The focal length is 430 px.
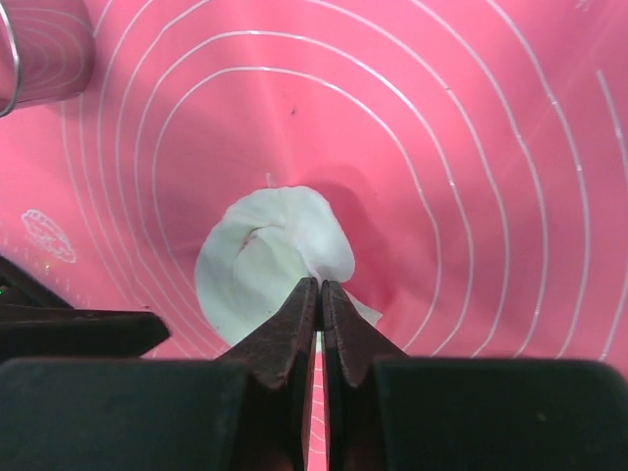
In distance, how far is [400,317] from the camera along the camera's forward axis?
17.9cm

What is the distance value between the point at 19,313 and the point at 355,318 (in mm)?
117

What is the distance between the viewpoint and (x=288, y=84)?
0.511ft

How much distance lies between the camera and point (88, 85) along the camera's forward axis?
202mm

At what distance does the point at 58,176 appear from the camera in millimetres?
243

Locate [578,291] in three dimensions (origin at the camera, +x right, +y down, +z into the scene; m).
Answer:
(0.090, 0.019, 0.141)

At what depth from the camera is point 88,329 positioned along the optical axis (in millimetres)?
151

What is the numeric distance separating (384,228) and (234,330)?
106mm

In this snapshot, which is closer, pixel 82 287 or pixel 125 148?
pixel 125 148

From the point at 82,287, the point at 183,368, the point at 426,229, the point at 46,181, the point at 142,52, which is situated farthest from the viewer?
the point at 82,287

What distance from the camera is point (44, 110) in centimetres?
22.3

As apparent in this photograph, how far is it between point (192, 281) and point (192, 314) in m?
0.024

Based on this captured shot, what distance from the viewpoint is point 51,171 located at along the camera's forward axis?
0.801 ft

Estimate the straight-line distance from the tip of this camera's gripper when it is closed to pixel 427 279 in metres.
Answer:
0.045

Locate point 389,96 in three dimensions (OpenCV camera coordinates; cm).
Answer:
(2.5, -4.6, 14.1)

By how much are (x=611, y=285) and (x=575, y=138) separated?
2.01 inches

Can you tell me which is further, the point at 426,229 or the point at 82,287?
the point at 82,287

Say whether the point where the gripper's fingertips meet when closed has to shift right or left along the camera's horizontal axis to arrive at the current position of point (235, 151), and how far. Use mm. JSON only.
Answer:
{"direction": "left", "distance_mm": 34}

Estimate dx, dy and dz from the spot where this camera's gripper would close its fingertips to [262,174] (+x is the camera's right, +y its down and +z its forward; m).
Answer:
(-0.023, -0.044, 0.029)

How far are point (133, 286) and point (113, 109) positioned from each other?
106 millimetres

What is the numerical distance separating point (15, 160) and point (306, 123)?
199mm

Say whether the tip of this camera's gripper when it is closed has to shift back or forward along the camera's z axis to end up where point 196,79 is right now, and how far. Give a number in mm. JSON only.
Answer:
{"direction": "forward", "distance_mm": 24}

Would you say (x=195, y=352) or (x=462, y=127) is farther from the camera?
(x=195, y=352)

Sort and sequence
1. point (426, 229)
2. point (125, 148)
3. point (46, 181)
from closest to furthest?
point (426, 229)
point (125, 148)
point (46, 181)

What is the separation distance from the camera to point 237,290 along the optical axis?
20.9 cm

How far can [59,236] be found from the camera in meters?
0.271

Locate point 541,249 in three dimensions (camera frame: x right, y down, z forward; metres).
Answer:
(0.077, 0.005, 0.141)
